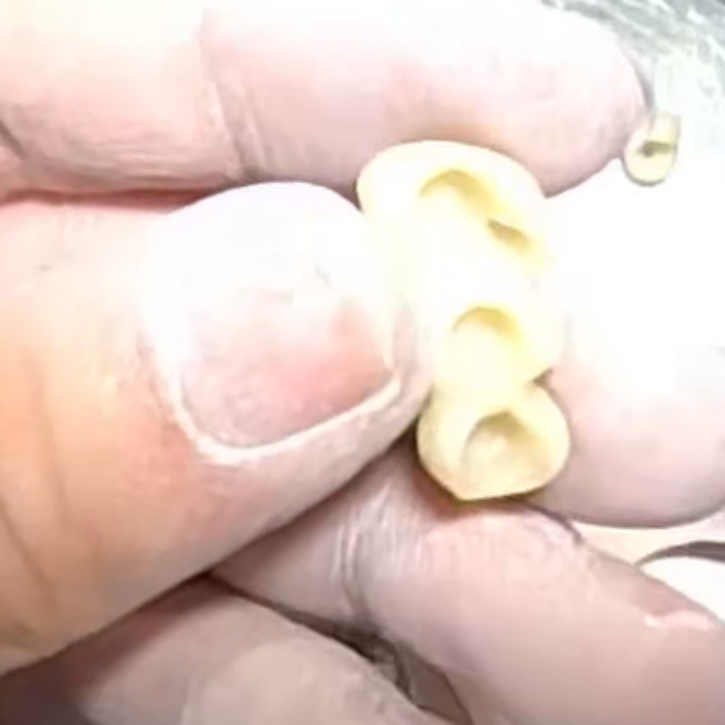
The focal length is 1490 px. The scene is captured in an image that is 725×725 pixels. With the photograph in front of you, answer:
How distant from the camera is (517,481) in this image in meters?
0.097

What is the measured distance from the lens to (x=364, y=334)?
0.293 ft

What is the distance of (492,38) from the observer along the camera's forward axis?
3.49 inches

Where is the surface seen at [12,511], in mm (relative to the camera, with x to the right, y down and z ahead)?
(-22, 9, 92)

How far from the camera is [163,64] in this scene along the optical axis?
0.319 ft

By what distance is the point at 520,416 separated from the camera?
0.315 feet

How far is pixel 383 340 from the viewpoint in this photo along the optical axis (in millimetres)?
90

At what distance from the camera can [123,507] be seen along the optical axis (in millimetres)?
94

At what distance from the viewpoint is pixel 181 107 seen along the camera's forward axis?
9.8cm

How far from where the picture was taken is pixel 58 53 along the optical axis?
98 mm
